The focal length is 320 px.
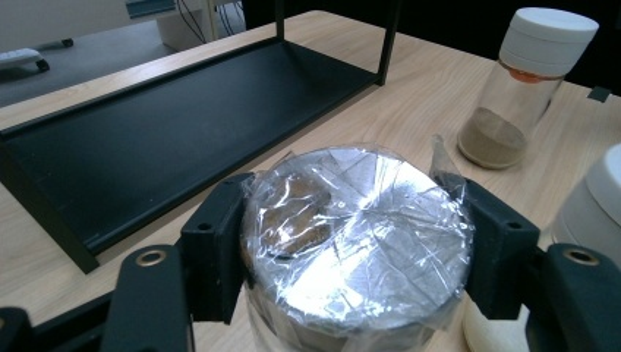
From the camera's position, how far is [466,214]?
0.080 meters

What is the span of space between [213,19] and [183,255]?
1.801 m

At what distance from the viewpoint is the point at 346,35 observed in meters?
0.692

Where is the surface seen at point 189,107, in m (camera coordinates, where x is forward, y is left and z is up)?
(0.414, 0.158, 0.090)

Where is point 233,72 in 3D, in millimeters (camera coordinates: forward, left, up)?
(500, 121, 164)

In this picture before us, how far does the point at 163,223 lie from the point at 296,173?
0.250 m

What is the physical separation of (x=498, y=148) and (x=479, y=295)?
325 millimetres

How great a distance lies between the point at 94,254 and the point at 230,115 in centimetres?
22.1

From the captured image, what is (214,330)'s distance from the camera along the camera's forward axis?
9.00 inches

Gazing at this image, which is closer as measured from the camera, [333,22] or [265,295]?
[265,295]

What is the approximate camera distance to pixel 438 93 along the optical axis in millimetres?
517

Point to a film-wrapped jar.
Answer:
(356, 242)

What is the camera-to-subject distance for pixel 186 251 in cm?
7.2

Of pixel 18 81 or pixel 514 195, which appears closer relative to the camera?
pixel 514 195

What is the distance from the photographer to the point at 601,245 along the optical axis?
5.46 inches

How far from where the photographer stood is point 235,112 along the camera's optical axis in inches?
16.28

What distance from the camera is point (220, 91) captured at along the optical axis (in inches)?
17.80
